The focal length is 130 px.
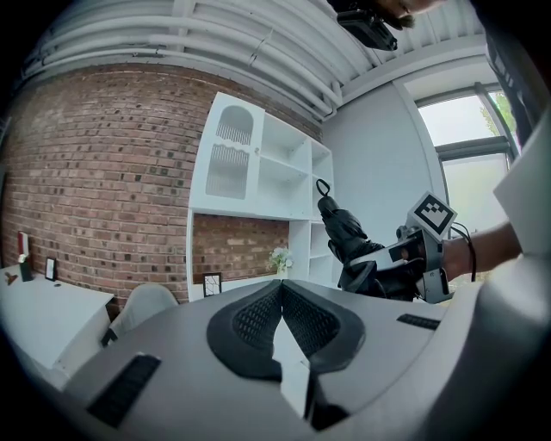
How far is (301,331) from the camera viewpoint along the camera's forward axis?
0.078m

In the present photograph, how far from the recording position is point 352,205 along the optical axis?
1.169m

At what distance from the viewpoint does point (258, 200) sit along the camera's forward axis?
2.940 feet

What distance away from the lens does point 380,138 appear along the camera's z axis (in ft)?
3.029

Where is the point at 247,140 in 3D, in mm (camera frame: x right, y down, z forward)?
(-157, -401, 601)

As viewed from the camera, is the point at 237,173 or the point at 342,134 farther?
the point at 342,134

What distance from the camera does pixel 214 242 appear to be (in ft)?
2.585

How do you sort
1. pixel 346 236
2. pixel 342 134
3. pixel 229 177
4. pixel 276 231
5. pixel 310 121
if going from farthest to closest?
pixel 310 121
pixel 342 134
pixel 276 231
pixel 229 177
pixel 346 236

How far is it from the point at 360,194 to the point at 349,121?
0.887 metres

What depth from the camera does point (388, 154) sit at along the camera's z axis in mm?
883

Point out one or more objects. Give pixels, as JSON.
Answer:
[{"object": "brick wall", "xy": [103, 173]}]

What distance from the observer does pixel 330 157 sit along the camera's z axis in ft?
3.476

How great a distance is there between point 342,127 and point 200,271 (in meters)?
1.974

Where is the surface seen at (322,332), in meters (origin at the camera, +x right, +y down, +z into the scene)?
(0.026, 0.067, 0.061)

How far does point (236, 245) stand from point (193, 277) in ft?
1.163

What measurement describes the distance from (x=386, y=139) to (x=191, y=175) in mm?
1619

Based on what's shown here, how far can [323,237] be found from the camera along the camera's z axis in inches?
42.19

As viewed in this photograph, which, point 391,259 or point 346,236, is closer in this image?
point 391,259
